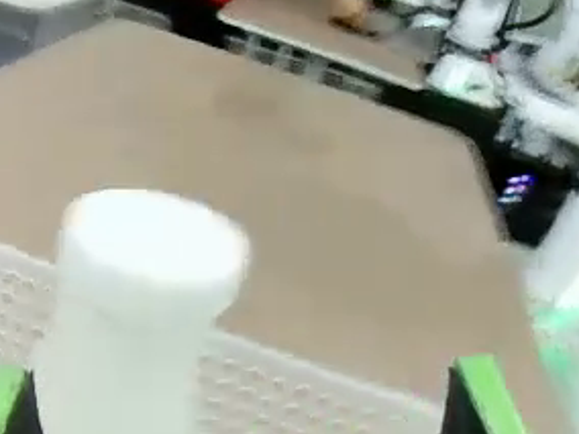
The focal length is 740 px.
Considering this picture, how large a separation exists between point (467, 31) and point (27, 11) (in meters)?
1.366

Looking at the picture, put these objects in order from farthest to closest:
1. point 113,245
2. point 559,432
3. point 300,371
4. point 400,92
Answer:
point 400,92 → point 559,432 → point 300,371 → point 113,245

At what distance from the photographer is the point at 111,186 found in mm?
604

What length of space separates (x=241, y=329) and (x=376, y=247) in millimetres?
225

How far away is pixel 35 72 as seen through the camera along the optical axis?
2.584 feet

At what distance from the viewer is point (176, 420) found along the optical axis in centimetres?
20.8

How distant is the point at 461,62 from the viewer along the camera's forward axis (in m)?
2.101

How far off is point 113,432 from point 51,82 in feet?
2.138

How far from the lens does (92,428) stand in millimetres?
198

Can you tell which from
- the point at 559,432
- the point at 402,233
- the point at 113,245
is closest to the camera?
the point at 113,245

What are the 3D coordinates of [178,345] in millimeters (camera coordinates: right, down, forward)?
(-29, 34, 193)

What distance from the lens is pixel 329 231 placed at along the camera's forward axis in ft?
2.206

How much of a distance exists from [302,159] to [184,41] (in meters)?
0.400

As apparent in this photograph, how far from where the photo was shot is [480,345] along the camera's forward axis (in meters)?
0.580

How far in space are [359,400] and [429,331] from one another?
0.243m

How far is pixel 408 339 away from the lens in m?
0.552

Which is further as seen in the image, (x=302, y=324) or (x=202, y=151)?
(x=202, y=151)

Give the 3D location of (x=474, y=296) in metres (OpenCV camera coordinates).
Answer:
(0.168, 0.073, 0.656)

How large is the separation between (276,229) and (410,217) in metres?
0.192

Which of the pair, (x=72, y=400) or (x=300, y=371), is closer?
(x=72, y=400)

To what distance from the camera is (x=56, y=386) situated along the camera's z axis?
200 millimetres

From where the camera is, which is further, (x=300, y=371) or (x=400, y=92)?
(x=400, y=92)

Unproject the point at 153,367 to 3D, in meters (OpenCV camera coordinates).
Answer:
(-0.036, 0.041, 0.194)
